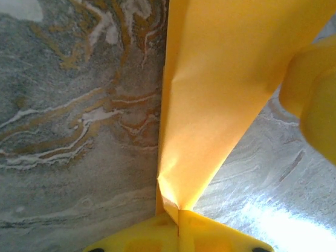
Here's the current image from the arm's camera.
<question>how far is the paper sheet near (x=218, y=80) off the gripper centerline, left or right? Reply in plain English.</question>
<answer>I'd say 13 mm right.</answer>
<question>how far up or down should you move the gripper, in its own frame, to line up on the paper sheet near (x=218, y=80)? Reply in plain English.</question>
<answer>You need 55 mm up.</answer>
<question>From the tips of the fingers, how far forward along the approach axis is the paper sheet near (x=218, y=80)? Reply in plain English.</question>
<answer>7 mm forward.</answer>
